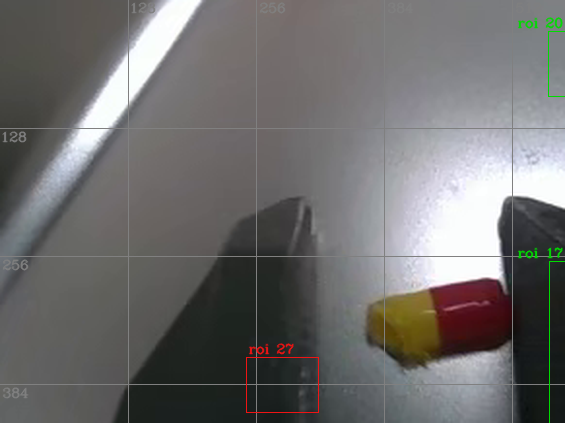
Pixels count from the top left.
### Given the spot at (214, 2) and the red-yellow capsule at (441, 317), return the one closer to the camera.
the red-yellow capsule at (441, 317)

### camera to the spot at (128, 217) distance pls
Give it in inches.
~4.5 inches

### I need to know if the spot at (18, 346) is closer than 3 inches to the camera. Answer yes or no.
no

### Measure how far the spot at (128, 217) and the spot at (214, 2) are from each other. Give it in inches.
~1.6 inches

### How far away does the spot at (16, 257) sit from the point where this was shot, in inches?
~4.4 inches

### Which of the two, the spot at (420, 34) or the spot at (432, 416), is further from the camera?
the spot at (420, 34)

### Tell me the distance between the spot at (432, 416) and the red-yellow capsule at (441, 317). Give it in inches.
~0.5 inches

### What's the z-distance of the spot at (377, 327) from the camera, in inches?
~4.0 inches

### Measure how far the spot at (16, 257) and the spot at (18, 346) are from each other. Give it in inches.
~0.5 inches

